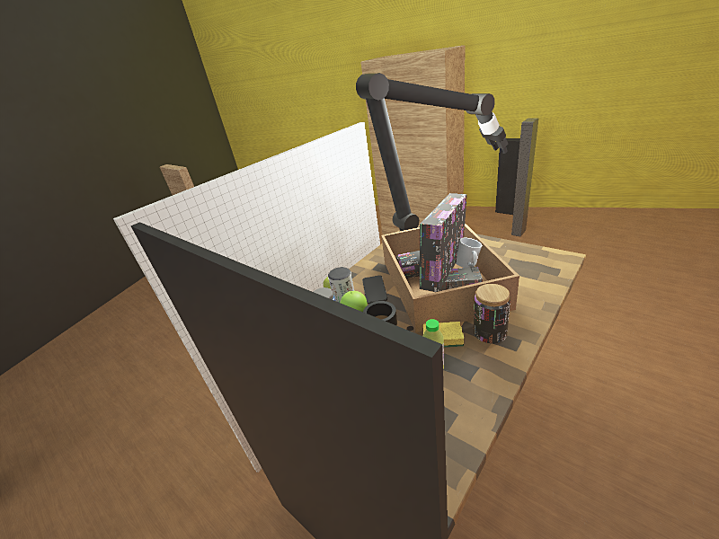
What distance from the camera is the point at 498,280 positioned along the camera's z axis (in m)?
0.963

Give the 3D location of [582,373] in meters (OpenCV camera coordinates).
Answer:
(1.085, 0.504, 1.723)

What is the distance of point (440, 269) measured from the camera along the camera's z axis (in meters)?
0.985

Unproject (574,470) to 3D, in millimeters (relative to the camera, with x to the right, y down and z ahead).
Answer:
(830, 775, 1368)

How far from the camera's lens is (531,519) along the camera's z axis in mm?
1254

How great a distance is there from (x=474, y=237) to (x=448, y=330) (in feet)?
1.263

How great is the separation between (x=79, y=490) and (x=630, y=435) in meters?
2.393

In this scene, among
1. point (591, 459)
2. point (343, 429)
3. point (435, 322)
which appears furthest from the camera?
point (591, 459)

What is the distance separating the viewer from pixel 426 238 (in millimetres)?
945

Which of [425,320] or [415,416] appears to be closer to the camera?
[415,416]

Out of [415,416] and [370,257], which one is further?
[370,257]

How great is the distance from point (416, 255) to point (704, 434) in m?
1.386

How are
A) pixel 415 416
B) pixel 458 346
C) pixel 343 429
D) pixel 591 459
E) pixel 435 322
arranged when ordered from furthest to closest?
1. pixel 591 459
2. pixel 458 346
3. pixel 435 322
4. pixel 343 429
5. pixel 415 416

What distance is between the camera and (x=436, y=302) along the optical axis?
967mm

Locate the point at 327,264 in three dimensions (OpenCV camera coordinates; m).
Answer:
(-0.141, -0.022, 1.565)

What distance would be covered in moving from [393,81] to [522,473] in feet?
4.955

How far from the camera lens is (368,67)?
2.520 m

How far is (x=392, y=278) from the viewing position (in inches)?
48.83

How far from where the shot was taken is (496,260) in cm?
106.6

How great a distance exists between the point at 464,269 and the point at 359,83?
66.2cm

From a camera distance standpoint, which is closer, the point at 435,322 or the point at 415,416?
the point at 415,416

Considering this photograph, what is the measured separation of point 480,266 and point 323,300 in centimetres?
89.1

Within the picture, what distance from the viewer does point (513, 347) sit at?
915mm
